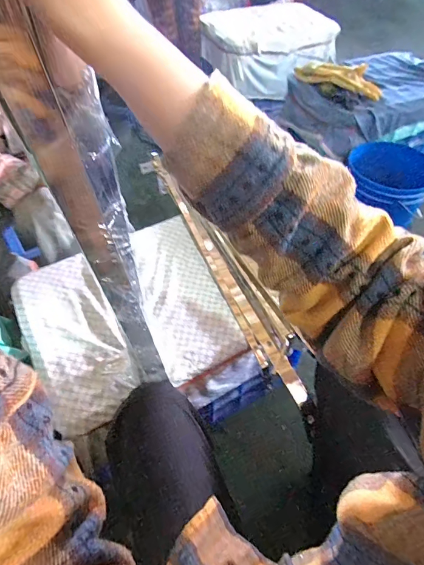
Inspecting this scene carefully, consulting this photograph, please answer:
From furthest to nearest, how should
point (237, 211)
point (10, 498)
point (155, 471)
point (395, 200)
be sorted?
1. point (395, 200)
2. point (155, 471)
3. point (237, 211)
4. point (10, 498)

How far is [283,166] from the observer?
0.722 feet

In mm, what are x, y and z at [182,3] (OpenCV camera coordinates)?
(-132, -1249, 1668)

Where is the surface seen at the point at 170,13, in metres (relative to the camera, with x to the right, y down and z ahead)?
(-0.188, -1.213, 1.684)

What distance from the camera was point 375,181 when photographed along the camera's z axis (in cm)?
126.1

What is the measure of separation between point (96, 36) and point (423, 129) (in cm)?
155.1

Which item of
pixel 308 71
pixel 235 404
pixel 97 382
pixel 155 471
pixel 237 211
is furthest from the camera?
pixel 308 71

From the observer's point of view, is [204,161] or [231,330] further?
[231,330]

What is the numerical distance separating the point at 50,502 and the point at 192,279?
2.151ft

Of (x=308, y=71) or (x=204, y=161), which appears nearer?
(x=204, y=161)

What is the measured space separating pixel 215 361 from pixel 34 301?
1.322 ft

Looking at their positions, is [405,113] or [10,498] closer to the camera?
[10,498]

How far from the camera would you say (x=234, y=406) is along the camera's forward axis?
0.989m

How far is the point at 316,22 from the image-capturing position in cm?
179.0

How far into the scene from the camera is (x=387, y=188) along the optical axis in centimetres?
125.4

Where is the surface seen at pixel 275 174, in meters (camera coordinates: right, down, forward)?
(0.038, -0.064, 0.223)

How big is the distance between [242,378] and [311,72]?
1.196m

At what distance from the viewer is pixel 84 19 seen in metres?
0.168

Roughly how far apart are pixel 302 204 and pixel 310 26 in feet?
6.548

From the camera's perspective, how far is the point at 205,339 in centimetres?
73.8

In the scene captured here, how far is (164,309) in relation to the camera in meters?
0.792

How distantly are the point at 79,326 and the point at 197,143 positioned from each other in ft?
2.068

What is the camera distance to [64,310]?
0.776 meters
